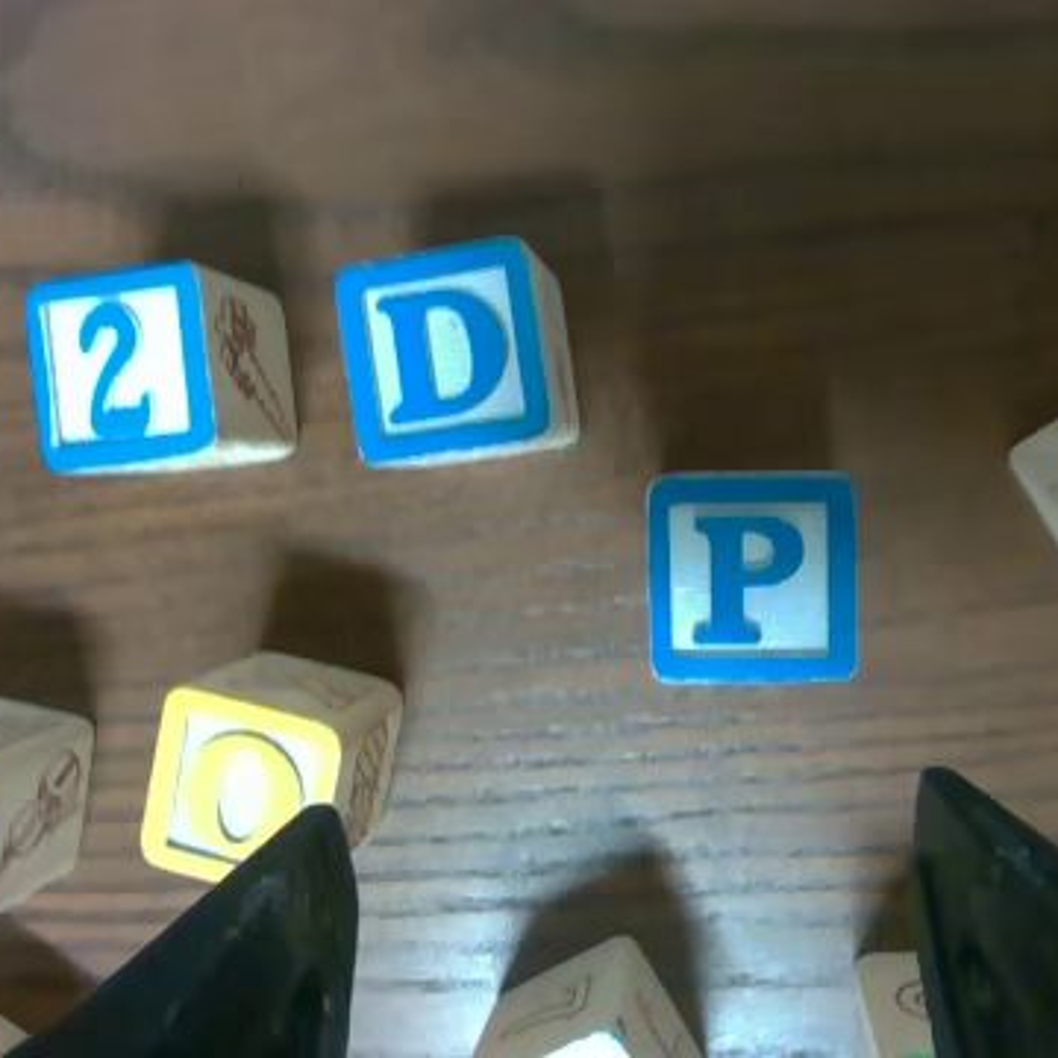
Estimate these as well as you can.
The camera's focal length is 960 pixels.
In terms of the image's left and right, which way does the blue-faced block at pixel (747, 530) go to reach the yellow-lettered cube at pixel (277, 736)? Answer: Left.
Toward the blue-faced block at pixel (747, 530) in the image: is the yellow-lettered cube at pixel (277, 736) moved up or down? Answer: Up.
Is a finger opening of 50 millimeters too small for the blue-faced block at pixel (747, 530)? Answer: No.
